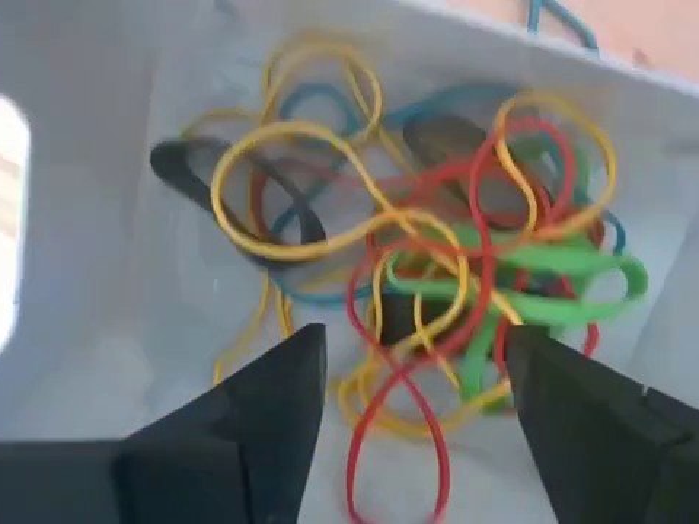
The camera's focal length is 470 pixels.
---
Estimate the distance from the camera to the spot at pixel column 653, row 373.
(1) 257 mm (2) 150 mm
2
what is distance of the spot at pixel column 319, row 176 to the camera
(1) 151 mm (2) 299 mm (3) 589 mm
1
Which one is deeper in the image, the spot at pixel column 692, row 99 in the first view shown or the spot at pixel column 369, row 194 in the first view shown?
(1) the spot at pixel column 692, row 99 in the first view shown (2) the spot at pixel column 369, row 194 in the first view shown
2
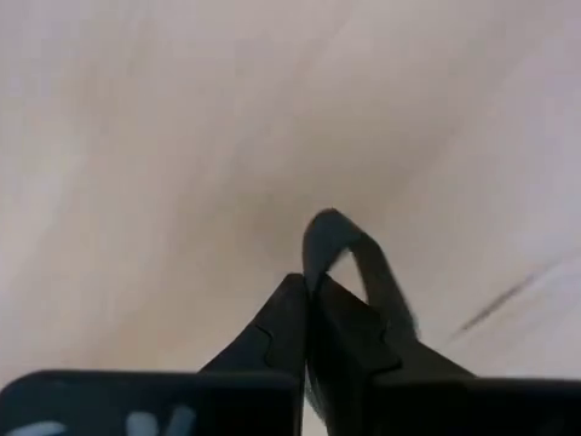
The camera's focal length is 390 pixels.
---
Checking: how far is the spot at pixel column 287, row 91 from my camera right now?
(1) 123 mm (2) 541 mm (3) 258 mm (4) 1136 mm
1
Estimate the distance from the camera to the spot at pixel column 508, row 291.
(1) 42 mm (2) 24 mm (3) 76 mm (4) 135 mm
4
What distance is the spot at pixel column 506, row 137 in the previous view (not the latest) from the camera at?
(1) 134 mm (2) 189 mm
1
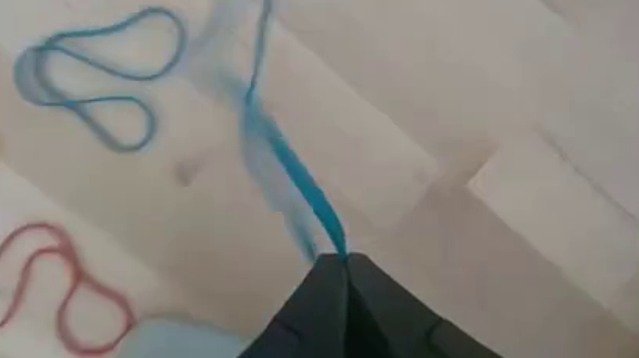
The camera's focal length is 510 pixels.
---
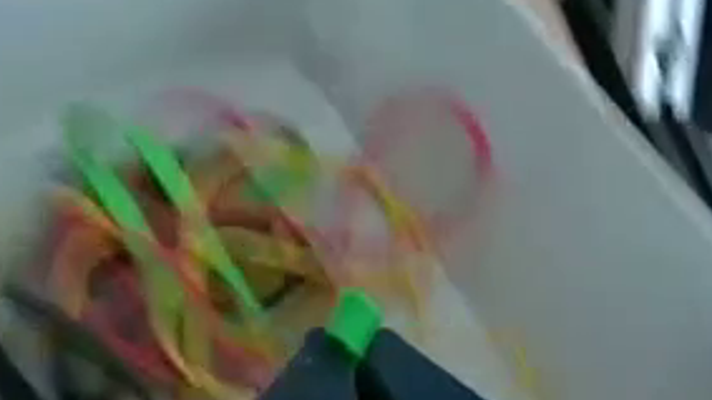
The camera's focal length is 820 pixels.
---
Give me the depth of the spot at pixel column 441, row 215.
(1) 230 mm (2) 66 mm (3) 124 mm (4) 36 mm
1
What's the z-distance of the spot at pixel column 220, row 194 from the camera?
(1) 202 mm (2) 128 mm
1
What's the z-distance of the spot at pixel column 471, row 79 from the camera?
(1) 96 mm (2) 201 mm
2
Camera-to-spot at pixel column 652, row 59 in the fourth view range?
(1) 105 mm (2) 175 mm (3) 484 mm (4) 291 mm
4
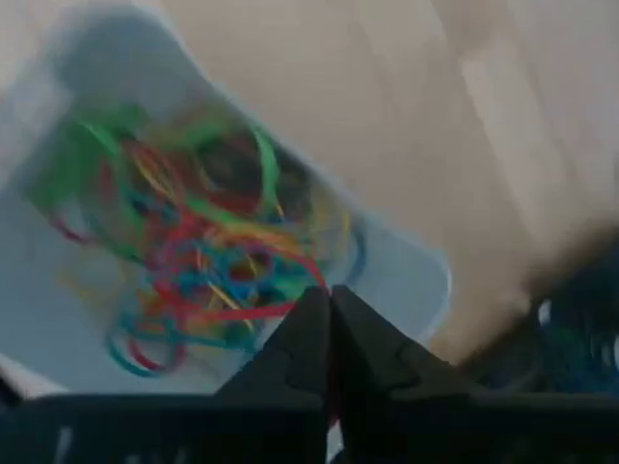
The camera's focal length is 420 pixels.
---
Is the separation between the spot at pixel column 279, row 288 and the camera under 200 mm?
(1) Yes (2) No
2
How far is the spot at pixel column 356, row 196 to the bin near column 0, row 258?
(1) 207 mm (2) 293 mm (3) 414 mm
1
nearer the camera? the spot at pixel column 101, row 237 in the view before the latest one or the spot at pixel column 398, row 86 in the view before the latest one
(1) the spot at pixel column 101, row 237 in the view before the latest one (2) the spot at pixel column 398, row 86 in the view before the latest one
1
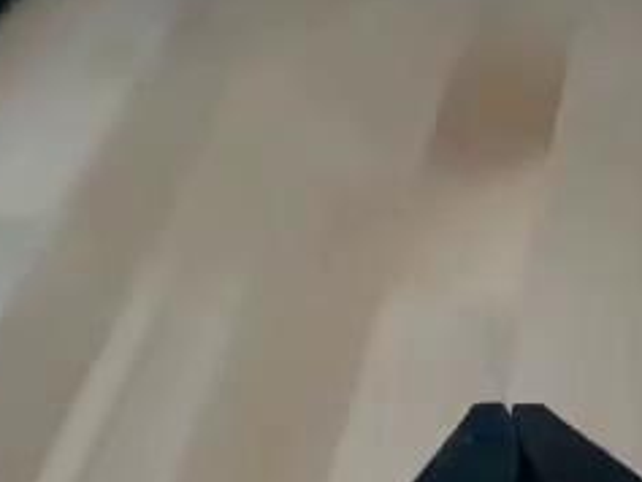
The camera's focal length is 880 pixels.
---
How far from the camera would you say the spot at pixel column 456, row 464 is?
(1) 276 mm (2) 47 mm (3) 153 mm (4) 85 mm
4
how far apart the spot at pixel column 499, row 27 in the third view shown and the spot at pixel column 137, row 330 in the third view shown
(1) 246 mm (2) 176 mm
1
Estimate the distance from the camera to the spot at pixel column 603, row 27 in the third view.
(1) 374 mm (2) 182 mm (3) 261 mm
3
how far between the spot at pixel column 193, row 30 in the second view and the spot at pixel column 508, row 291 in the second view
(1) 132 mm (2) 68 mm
1
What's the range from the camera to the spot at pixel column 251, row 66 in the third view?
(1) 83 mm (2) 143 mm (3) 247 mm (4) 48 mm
3
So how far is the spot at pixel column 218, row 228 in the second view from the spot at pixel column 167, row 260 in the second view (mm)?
22 mm
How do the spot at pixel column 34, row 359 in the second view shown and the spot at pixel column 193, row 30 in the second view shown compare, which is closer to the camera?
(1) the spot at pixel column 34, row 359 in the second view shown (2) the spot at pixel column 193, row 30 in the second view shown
2
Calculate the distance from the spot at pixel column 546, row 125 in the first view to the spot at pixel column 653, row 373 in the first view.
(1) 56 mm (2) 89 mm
2
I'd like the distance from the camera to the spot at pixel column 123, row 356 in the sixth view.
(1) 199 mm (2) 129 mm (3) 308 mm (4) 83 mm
3
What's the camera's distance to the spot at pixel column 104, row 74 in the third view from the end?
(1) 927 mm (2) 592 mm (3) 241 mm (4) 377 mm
3
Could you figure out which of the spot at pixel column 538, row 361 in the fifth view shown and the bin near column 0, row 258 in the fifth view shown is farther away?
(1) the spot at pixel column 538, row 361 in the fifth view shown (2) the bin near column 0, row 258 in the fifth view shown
1
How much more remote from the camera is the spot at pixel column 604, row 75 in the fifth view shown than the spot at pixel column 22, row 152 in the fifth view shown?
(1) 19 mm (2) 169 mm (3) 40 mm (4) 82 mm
4
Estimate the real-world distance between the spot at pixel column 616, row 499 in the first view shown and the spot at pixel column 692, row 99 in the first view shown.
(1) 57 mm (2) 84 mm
2
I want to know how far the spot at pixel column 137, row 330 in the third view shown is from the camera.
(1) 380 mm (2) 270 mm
2
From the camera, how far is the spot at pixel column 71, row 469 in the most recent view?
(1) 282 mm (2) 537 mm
1
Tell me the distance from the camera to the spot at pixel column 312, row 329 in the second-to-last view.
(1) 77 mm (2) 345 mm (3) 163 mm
1
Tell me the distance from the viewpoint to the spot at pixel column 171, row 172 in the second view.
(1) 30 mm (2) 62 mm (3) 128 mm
3
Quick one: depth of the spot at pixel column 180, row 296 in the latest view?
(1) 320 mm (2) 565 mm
1
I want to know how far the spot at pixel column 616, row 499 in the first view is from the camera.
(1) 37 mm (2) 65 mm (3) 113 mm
2
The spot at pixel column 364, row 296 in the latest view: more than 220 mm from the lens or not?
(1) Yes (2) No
1
